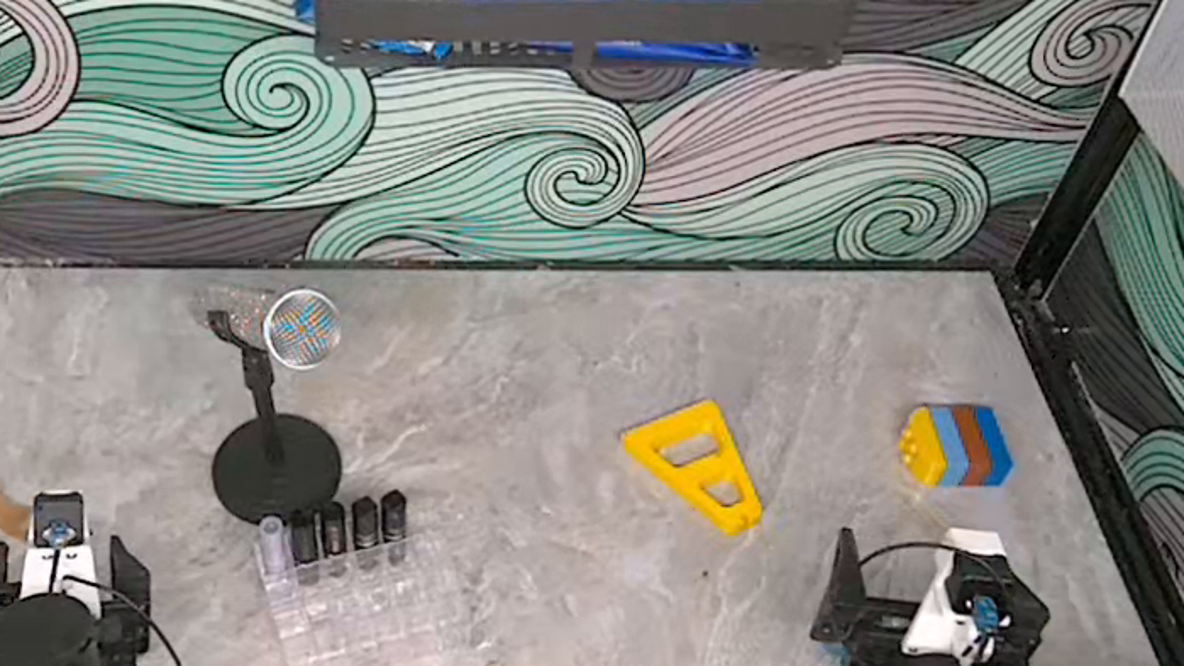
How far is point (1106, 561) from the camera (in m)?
1.023
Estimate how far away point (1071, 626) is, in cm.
98.7
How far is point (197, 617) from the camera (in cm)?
98.9
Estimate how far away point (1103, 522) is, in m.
1.058
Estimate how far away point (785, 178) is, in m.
1.212
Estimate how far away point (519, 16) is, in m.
0.928
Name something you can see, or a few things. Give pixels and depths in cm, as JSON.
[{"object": "clear acrylic lipstick organizer", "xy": [336, 616], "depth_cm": 95.6}, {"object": "multicolour block stack", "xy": [939, 446], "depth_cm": 107.1}, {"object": "yellow triangle toy", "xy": [698, 477], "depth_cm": 105.7}]
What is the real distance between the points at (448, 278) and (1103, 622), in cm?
64.4
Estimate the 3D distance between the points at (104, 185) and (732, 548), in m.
0.702
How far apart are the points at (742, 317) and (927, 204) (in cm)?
22.8
